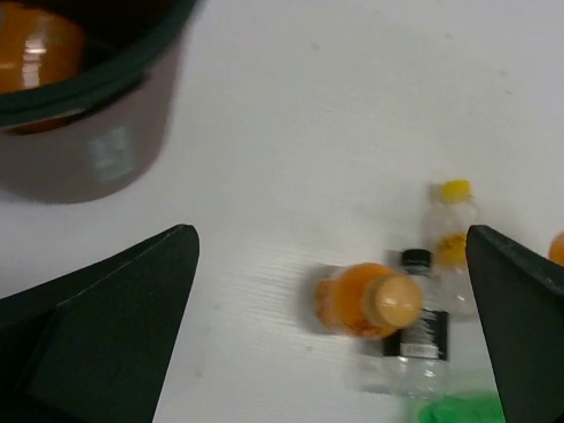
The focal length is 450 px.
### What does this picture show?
A gripper with two dark fingers is held over a white surface with several small bottles on it and part of a round container at the upper left.

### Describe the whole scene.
The camera looks down at a white surface between two dark gripper fingers. On the right is a group of small items, including an orange bottle with a pale cap, a clear bottle with a yellow cap, a clear bottle with a black cap and label, and something green at the bottom edge. At the upper left is part of a round container with a dark rim and something orange inside.

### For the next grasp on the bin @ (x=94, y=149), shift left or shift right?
Going by the photo, left.

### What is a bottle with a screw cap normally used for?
It is used to hold and store liquid, such as a drink.

